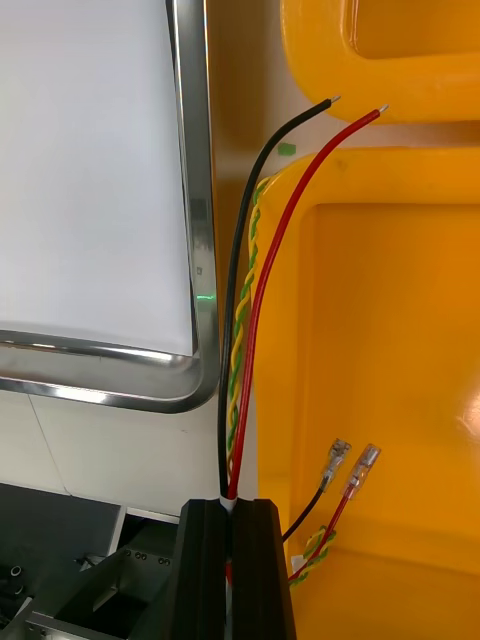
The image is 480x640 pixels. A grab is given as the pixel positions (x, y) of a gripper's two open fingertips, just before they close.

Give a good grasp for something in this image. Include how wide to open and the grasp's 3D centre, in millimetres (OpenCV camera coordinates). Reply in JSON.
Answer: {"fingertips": [[298, 432], [375, 465]], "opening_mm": 53, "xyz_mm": [66, 81, 246]}

